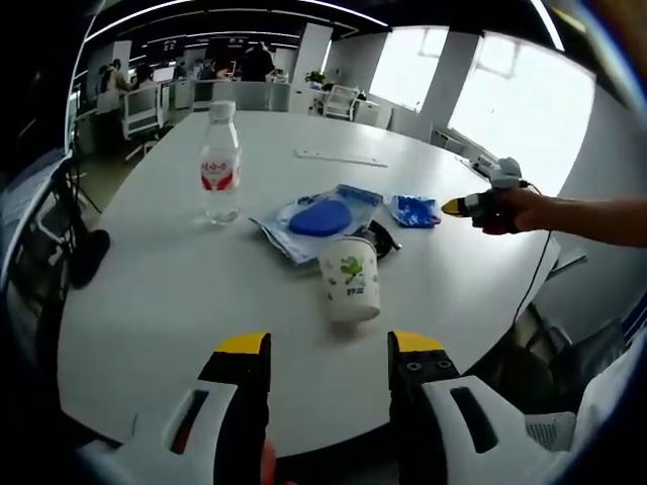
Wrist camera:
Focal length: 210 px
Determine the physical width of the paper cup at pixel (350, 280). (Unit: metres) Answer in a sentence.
In reality, the paper cup at pixel (350, 280) is 0.057 metres wide.
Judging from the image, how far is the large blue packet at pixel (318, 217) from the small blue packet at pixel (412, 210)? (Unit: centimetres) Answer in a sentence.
Between the large blue packet at pixel (318, 217) and the small blue packet at pixel (412, 210), the distance is 23.0 centimetres.
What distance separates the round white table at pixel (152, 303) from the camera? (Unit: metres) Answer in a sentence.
The distance from the camera to the round white table at pixel (152, 303) is 0.171 metres.
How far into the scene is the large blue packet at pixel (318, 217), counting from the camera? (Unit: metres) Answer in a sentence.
Seen from the camera, the large blue packet at pixel (318, 217) lies at a depth of 0.322 metres.
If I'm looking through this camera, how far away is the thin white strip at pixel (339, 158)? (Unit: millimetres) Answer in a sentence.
The thin white strip at pixel (339, 158) sits 577 millimetres from the camera.
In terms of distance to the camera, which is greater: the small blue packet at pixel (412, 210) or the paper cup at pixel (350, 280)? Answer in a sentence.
Of the small blue packet at pixel (412, 210) and the paper cup at pixel (350, 280), the one farther from the camera is the small blue packet.
